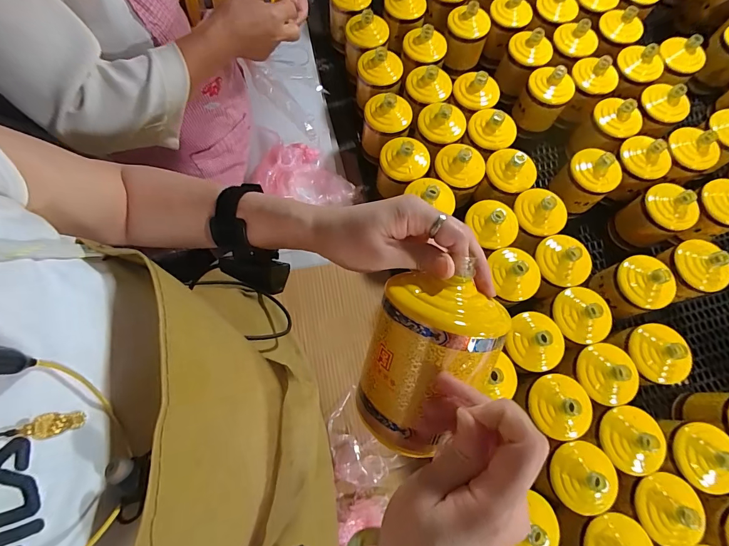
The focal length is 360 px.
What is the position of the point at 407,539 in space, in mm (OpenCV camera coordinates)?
(24, 149, 200)

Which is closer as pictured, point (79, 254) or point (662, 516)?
point (79, 254)

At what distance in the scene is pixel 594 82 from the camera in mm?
799

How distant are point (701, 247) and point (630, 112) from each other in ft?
0.98

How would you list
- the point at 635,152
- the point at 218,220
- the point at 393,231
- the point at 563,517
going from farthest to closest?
the point at 635,152 > the point at 563,517 > the point at 218,220 > the point at 393,231

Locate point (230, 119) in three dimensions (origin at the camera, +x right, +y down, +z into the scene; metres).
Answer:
(-0.250, -0.285, 0.669)

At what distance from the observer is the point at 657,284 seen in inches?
24.40

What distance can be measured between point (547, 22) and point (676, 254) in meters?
0.61

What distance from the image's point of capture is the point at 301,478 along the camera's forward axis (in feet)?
1.30

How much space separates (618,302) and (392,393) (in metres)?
0.60

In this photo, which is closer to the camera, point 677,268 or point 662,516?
point 662,516

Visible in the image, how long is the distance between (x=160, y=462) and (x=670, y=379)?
28.75 inches

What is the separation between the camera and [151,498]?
0.16 meters

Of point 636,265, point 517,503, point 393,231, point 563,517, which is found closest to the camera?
point 517,503

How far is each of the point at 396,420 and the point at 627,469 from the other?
0.50 meters

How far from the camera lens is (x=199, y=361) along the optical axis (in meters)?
0.20

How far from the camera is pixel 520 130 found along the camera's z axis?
0.84 meters

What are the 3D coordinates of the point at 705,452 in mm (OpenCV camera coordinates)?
(514, 270, 540)

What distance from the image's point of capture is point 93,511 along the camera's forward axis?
0.16 meters

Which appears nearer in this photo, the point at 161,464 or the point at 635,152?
the point at 161,464

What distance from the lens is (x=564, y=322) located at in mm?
611

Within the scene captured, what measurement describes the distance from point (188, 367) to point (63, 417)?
0.175 ft

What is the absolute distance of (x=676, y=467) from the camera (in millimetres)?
569
